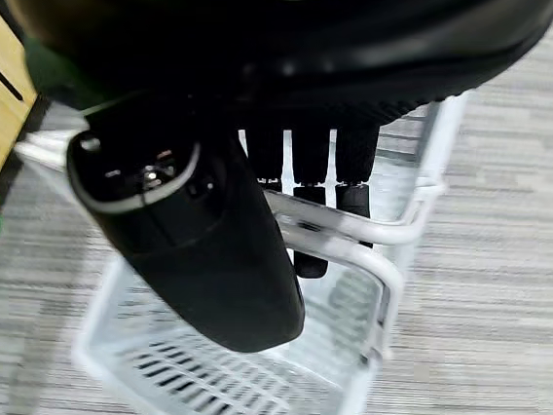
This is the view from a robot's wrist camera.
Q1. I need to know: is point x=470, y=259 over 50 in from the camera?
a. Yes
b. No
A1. b. No

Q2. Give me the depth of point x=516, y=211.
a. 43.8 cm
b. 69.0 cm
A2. b. 69.0 cm

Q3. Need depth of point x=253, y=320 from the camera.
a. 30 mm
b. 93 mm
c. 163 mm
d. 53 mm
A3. b. 93 mm

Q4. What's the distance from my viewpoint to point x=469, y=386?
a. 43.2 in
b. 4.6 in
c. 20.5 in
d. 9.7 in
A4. c. 20.5 in

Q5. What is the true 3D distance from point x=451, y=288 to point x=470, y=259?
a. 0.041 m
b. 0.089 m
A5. b. 0.089 m

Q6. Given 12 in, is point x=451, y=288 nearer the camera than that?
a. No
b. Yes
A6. a. No

